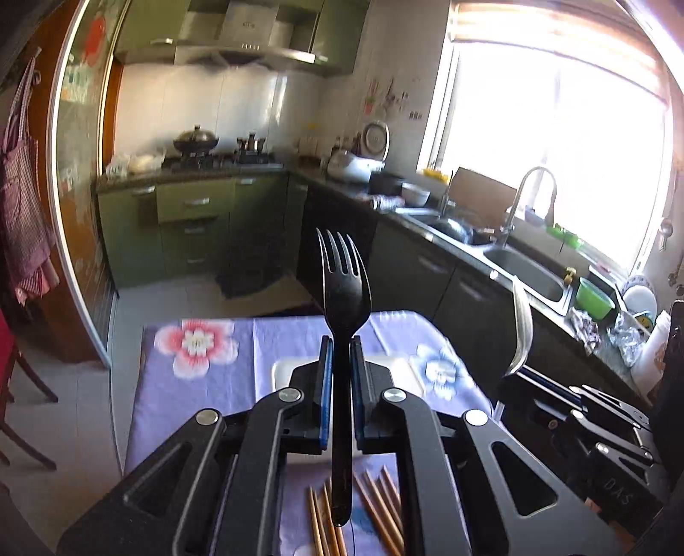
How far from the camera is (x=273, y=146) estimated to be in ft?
6.540

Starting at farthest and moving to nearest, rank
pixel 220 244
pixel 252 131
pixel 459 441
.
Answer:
pixel 252 131 > pixel 220 244 > pixel 459 441

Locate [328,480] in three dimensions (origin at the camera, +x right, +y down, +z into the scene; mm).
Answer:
(-15, 253, 263)

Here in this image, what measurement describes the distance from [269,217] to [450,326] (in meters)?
1.368

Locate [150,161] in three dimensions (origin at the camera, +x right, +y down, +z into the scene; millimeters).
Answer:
(-1217, -760, 1237)

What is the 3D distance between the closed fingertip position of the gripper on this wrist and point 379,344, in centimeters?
39.5

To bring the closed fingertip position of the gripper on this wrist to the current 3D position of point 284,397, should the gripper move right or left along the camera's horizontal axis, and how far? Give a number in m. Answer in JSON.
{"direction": "left", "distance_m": 0.018}

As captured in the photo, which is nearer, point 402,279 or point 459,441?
point 459,441

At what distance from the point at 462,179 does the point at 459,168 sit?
0.084 metres

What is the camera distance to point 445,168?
4.738ft

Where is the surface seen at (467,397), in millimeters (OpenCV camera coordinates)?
(234, 216, 409)

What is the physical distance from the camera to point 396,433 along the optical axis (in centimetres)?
6.5

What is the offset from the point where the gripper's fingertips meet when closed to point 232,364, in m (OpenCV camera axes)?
(-0.179, 0.105, 0.266)

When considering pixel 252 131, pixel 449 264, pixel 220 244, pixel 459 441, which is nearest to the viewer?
pixel 459 441

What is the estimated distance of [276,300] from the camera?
5.721 feet

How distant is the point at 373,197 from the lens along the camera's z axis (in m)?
1.099

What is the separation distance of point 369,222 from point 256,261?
1060 millimetres

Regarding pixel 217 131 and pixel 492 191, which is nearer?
pixel 492 191

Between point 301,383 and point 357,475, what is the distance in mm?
289

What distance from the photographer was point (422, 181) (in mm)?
1481

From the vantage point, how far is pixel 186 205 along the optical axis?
1.258 meters

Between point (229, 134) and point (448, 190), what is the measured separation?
1.659 meters

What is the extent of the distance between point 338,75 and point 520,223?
1832 millimetres

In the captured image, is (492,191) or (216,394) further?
(492,191)

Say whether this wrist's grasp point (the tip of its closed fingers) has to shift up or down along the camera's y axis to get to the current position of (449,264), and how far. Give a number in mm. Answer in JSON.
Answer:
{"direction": "up", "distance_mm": 89}

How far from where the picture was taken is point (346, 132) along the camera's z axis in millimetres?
1826

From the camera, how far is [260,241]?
1.791 meters
